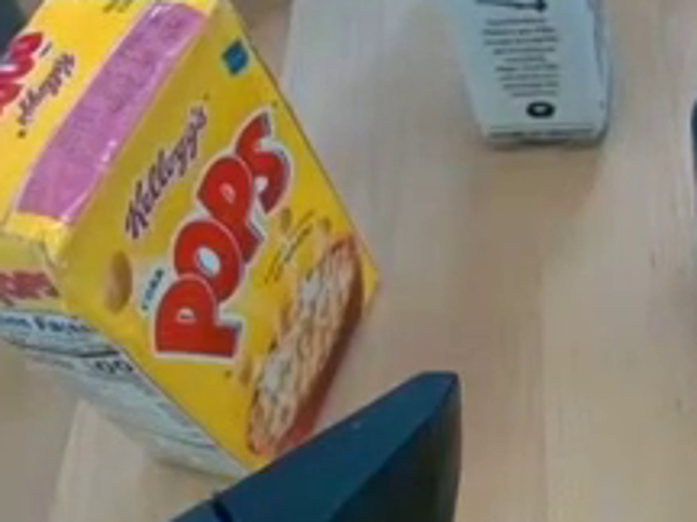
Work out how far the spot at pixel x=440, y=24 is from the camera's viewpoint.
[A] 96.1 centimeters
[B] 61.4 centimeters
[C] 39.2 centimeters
[C] 39.2 centimeters
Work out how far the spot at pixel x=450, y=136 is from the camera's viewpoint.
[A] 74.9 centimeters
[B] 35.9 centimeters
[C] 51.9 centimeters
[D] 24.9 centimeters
[B] 35.9 centimeters
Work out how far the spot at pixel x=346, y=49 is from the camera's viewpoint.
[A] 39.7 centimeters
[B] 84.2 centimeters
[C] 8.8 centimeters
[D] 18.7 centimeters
[A] 39.7 centimeters
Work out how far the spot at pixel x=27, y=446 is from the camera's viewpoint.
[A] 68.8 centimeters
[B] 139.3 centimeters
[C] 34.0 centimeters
[C] 34.0 centimeters
